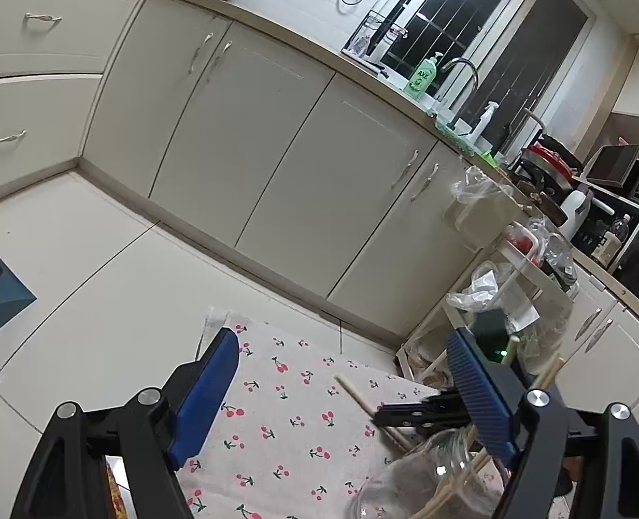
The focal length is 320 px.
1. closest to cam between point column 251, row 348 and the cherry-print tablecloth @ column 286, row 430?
cherry-print tablecloth @ column 286, row 430
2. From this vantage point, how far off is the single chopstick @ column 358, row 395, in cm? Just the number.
31.1
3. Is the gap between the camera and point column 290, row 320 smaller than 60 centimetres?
No
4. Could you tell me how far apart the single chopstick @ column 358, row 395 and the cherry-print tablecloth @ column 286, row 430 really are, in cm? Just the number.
10.4
